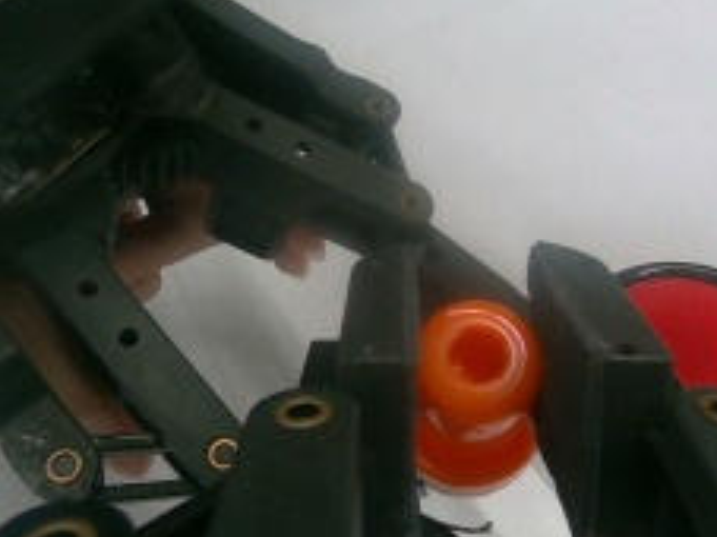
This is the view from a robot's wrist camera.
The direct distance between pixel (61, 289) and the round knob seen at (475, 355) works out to 6.3 cm.
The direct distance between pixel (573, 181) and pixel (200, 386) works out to 21.0 cm.
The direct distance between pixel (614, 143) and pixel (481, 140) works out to 5.6 cm.
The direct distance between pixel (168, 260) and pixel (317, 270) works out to 8.4 cm.
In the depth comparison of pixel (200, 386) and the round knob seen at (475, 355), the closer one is pixel (200, 386).
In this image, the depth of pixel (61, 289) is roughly 8.9 cm.
